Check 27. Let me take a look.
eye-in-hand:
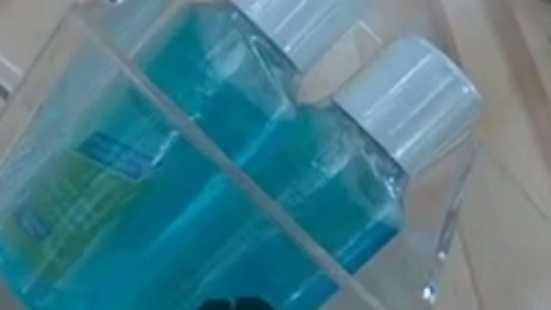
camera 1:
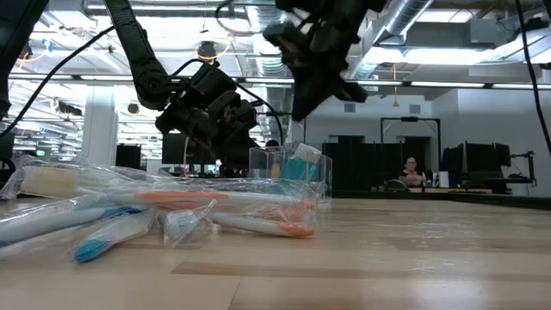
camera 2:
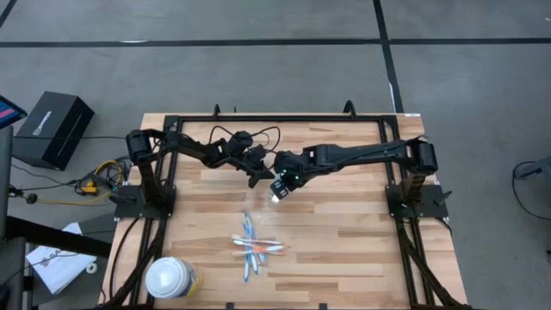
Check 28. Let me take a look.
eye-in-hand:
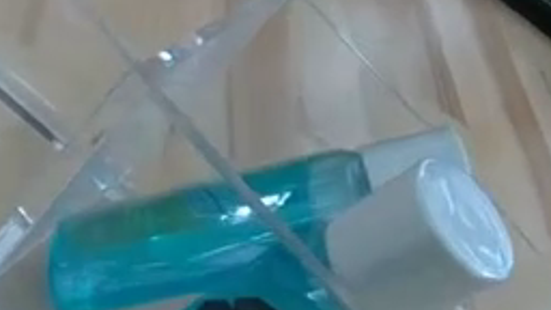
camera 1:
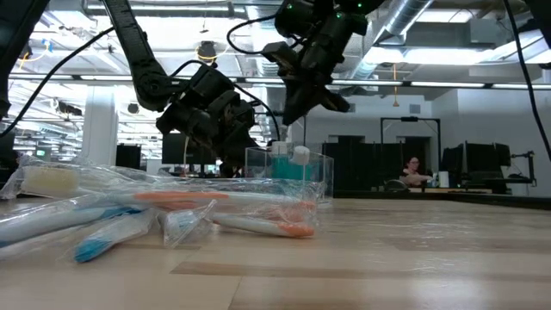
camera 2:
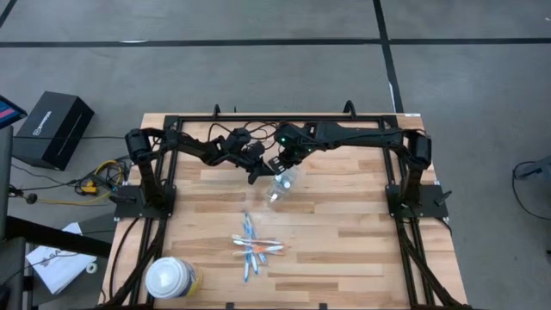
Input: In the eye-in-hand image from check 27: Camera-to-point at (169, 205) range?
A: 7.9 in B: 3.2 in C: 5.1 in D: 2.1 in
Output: C
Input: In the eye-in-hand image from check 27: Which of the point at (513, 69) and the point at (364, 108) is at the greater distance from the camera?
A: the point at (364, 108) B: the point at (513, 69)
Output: B
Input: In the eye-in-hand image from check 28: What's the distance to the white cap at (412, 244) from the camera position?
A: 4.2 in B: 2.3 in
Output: A
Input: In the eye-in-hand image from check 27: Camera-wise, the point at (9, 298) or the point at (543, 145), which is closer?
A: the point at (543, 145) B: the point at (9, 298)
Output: B
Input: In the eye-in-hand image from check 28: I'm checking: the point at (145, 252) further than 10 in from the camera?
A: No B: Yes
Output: A
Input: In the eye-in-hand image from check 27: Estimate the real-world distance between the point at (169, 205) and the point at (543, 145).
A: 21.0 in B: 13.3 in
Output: B
